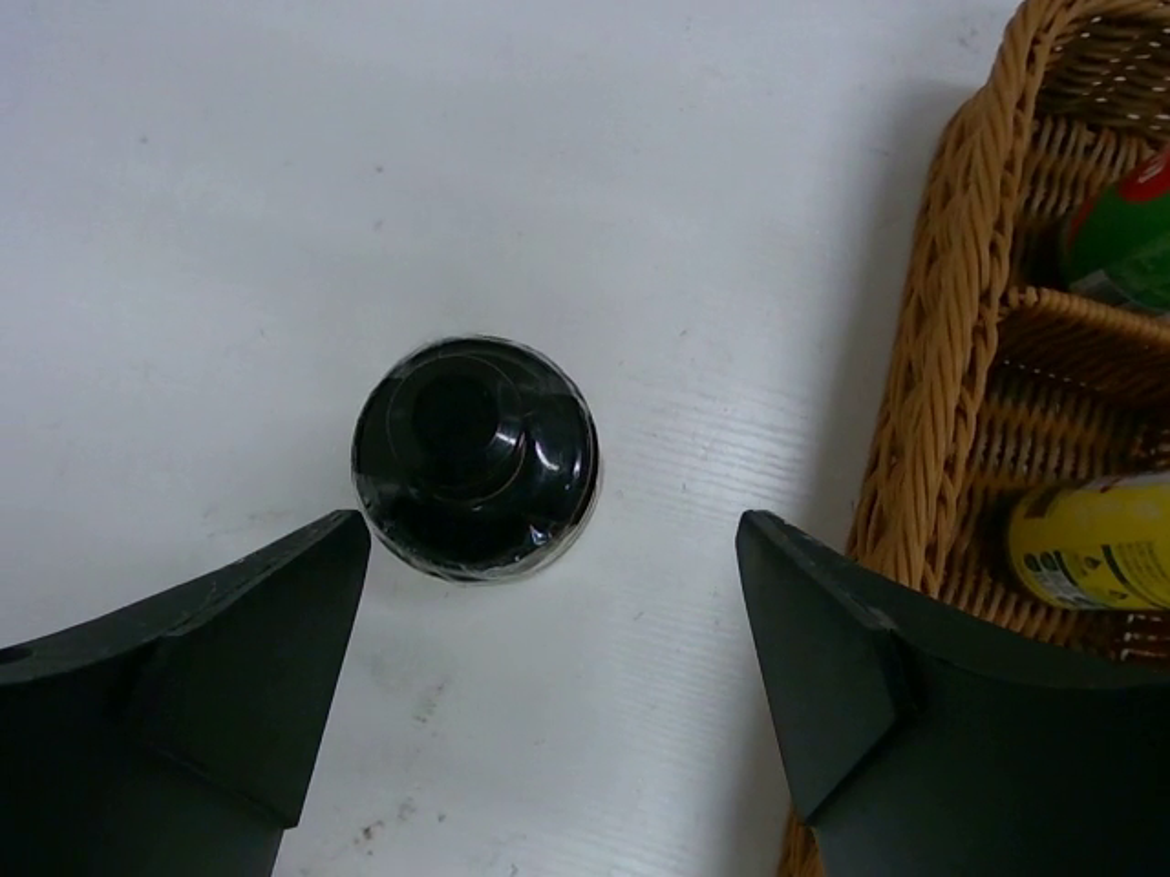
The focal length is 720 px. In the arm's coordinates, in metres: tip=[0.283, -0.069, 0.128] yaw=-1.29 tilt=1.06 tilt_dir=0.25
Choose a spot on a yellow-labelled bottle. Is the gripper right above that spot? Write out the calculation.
Yellow-labelled bottle: at (1090, 543)
Spot straight below the gripper: (548, 531)
Offset right in the image ~ 0.162 m
Offset up in the image ~ -0.002 m
Image right, in the arm's axes = (cos(yaw), sin(yaw)) = (cos(-1.29), sin(-1.29)) = (0.277, -0.961)
Image up, in the arm's axes = (-sin(yaw), cos(yaw)) = (0.961, 0.277)
Move = offset right * image right + offset up * image up = 0.162 * (0.277, -0.961) + (-0.002) * (0.961, 0.277) = (0.043, -0.156) m
Goal = tip + move = (0.283, -0.069) + (0.043, -0.156) = (0.326, -0.225) m
Distance to move = sqrt(0.043**2 + (-0.156)**2) = 0.162 m
Lined up (within 0.02 m)? 0.162 >= 0.02, so no
